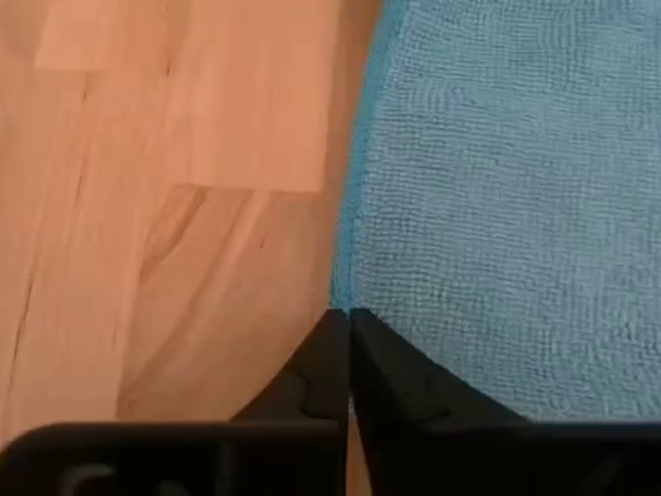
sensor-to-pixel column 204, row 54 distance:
12.5 centimetres
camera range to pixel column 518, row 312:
10.9 centimetres
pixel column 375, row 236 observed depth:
11.2 centimetres
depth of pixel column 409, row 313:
10.8 centimetres
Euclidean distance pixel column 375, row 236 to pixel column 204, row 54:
7.1 centimetres
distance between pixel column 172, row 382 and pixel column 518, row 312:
8.5 centimetres
